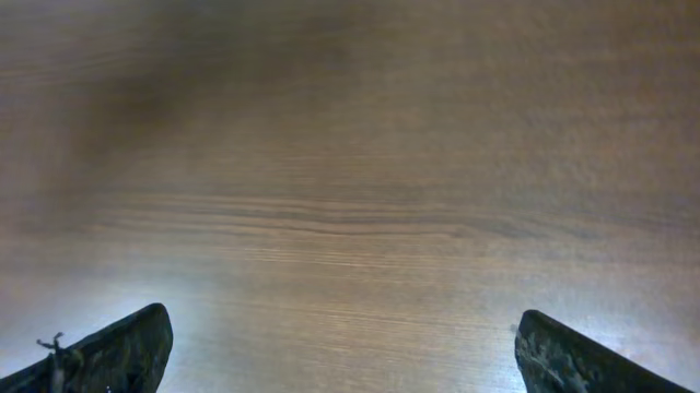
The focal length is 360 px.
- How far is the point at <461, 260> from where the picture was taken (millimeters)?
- 289 mm
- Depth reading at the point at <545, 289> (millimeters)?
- 273 mm
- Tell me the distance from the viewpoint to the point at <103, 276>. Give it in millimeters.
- 384 mm
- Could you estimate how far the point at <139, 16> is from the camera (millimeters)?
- 375 mm
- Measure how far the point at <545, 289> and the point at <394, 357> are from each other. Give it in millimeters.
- 134 mm
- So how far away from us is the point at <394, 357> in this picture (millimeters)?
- 302 mm
